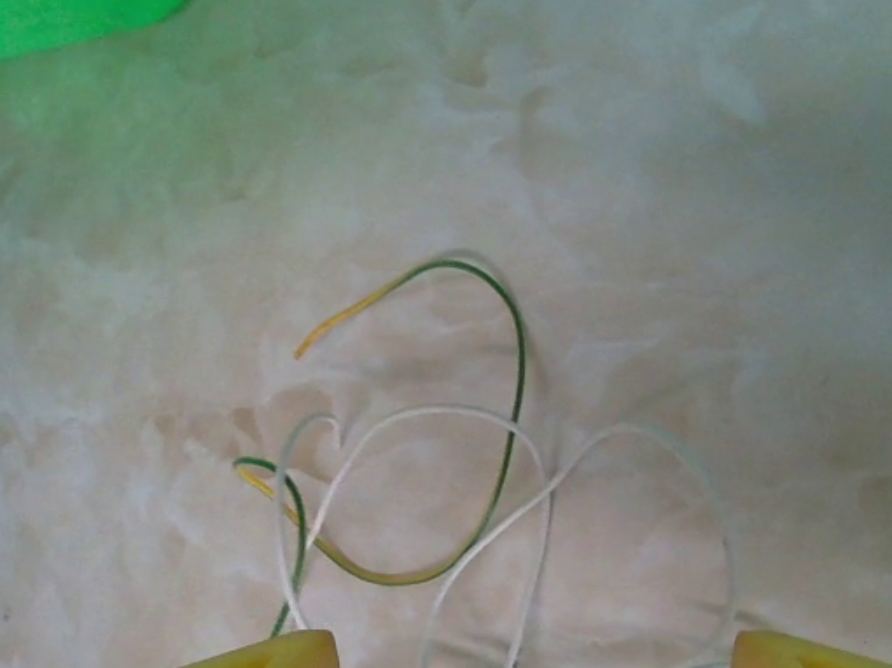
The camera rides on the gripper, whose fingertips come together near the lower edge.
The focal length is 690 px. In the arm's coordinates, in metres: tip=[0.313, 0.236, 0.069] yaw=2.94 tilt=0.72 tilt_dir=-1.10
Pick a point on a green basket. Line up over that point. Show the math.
Green basket: at (20, 14)
Where the gripper would land: (665, 596)
Offset right in the picture ≈ -0.191 m
Offset up in the picture ≈ 0.168 m
Picture right, in the arm's axes = (cos(yaw), sin(yaw)) = (cos(2.94), sin(2.94)) = (-0.980, 0.200)
Picture up, in the arm's axes = (-sin(yaw), cos(yaw)) = (-0.200, -0.980)
Move = offset right * picture right + offset up * picture up = -0.191 * (-0.980, 0.200) + 0.168 * (-0.200, -0.980) = (0.154, -0.203) m
Goal = tip + move = (0.313, 0.236) + (0.154, -0.203) = (0.467, 0.033) m
Length of the move = sqrt(0.154^2 + (-0.203)^2) = 0.255 m
Lined up before the move (within 0.02 m)? 0.255 >= 0.02, so no
